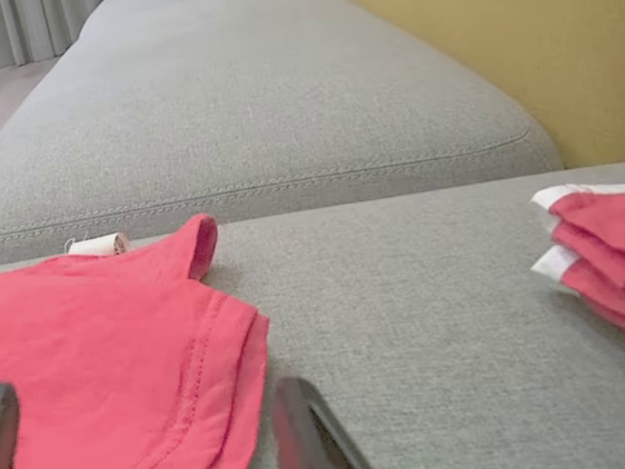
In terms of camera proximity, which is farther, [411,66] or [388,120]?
[411,66]

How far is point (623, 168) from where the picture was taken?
43.3cm

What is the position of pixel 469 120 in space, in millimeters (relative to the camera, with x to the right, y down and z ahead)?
(120, -88, 589)

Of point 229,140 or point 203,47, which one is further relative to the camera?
point 203,47

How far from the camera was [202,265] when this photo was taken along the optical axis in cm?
28.4

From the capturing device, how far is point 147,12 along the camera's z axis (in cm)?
136.1

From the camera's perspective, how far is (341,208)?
0.377 metres

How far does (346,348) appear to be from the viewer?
24.0cm

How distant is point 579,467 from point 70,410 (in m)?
0.149

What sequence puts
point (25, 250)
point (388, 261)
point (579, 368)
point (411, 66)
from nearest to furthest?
point (579, 368)
point (388, 261)
point (25, 250)
point (411, 66)

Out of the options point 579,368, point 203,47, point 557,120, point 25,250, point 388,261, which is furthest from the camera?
point 203,47

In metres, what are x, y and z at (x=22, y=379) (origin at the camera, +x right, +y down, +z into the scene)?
(-0.099, 0.049, 0.204)

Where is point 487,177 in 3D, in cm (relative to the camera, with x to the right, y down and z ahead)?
(13.0, -4.0, 56.1)

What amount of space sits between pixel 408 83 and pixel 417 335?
441 millimetres

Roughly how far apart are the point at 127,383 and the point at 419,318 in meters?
0.115

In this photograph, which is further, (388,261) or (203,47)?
(203,47)

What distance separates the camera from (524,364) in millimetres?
230

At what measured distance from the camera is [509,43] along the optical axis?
2.358 ft

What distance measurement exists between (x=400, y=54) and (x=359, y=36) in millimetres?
113

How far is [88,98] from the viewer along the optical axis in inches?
28.28

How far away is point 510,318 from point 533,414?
0.054 meters

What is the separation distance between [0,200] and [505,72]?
50.5 cm

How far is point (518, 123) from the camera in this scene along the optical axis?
23.37 inches
